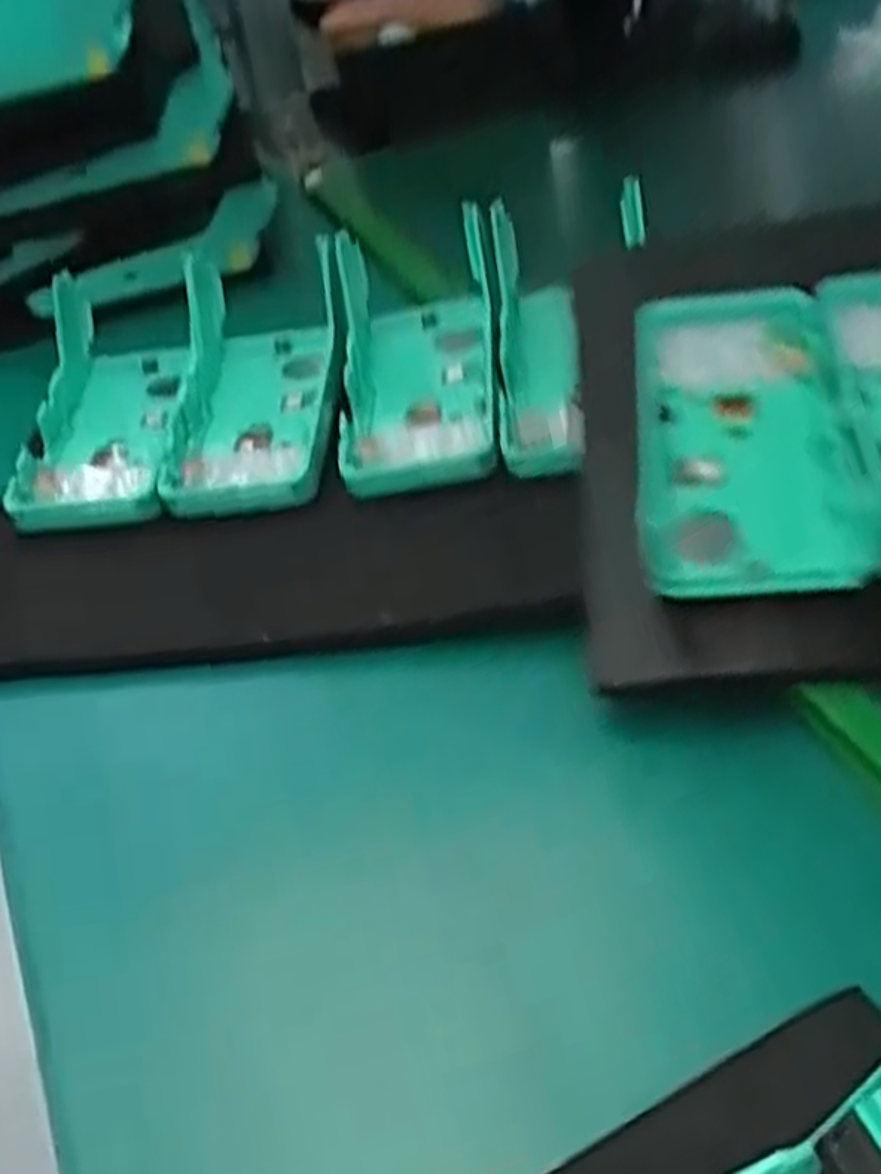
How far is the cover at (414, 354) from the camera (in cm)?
58.8
